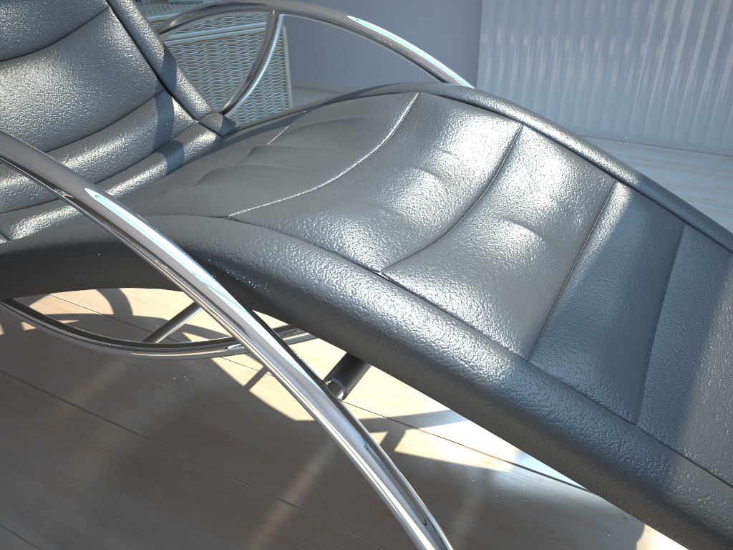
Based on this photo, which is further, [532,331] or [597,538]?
[597,538]

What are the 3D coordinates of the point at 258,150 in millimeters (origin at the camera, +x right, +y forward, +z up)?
(-186, 1092, 215)

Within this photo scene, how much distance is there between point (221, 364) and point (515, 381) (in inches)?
34.4

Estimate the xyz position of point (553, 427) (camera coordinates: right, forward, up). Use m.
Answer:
(0.18, 0.61, -0.15)

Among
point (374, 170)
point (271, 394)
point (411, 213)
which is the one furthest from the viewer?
point (271, 394)

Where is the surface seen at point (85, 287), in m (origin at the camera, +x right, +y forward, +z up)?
(-0.37, 0.83, -0.02)

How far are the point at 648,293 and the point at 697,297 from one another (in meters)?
0.09

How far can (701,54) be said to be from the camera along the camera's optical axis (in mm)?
2152

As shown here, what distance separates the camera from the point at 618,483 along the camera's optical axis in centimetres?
60

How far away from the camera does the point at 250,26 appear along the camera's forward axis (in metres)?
2.25

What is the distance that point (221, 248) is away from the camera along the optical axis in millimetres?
682

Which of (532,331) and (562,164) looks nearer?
(532,331)

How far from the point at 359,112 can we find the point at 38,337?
0.93 meters

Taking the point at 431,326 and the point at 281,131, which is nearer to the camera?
the point at 431,326

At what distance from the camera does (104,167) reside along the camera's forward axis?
1.28m

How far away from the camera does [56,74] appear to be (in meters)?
1.28

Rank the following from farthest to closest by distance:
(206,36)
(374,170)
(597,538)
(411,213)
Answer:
(206,36) > (597,538) > (374,170) > (411,213)

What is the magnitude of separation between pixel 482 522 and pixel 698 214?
2.00 feet

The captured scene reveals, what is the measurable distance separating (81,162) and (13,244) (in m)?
0.36

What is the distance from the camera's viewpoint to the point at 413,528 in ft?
2.17

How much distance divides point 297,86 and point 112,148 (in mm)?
1970

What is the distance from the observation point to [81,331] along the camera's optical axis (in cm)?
97

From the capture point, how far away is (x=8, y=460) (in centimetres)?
115
